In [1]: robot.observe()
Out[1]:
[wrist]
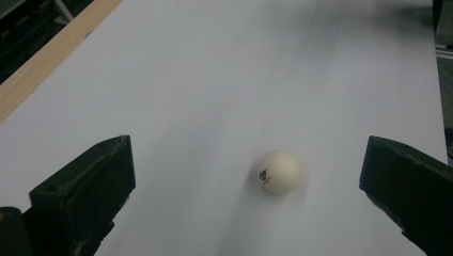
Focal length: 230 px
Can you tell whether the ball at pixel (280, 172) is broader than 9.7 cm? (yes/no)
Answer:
No
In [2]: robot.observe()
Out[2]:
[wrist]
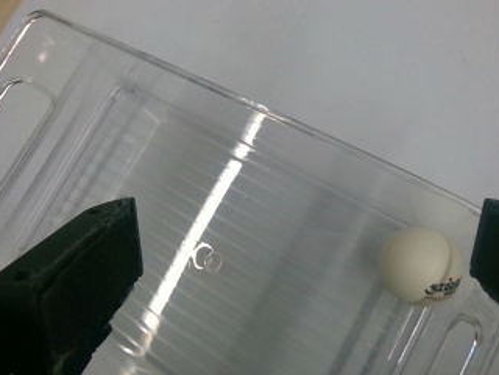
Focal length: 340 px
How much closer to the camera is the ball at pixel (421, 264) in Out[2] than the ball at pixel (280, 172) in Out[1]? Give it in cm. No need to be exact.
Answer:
4
